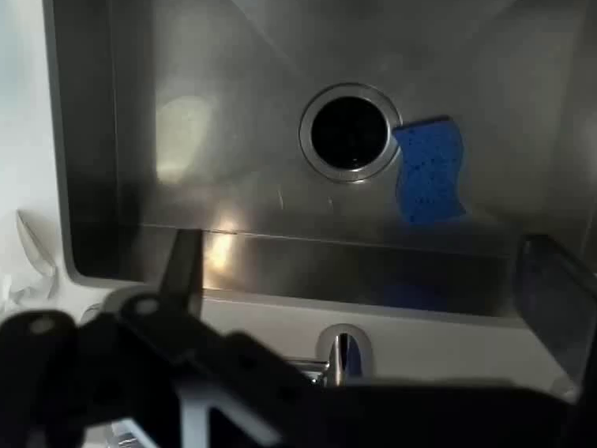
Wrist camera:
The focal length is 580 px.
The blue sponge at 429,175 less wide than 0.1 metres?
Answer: yes
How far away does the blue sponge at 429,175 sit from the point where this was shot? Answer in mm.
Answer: 668 millimetres
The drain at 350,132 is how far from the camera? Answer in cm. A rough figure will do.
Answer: 67 centimetres
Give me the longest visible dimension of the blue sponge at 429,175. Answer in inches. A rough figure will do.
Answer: 5 inches
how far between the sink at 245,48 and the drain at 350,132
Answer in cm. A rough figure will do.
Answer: 15 centimetres
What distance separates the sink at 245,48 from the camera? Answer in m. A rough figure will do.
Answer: 0.65 metres
